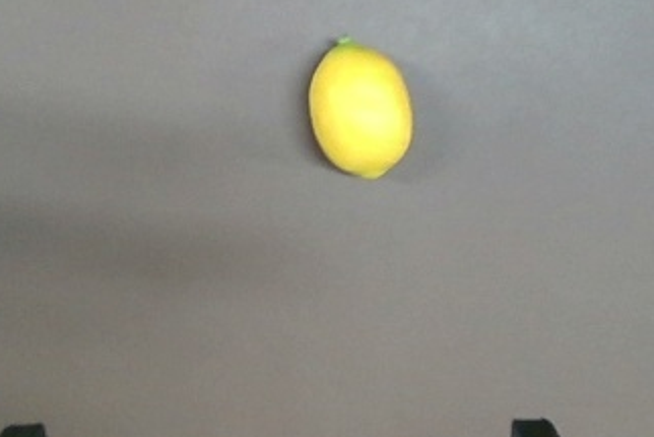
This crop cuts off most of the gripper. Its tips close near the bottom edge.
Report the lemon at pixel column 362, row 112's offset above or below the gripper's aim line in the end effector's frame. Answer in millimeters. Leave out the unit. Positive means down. -42
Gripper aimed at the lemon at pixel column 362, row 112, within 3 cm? No
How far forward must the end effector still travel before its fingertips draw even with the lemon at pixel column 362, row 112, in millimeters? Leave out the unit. 325
